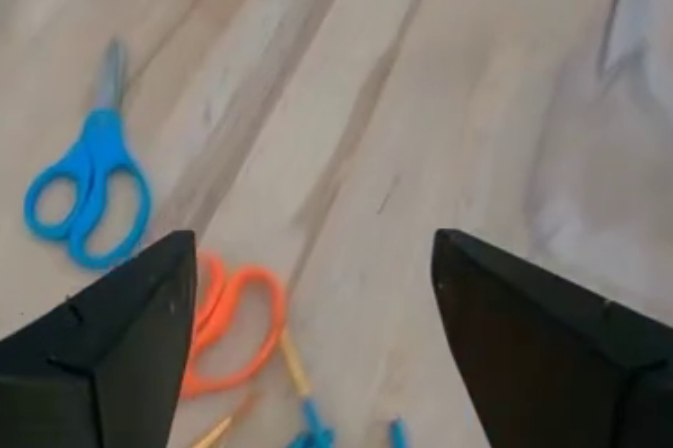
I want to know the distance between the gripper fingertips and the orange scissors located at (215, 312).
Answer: 0.141 m
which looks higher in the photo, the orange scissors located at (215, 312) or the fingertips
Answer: the fingertips
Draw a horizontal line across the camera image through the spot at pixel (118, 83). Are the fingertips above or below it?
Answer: below
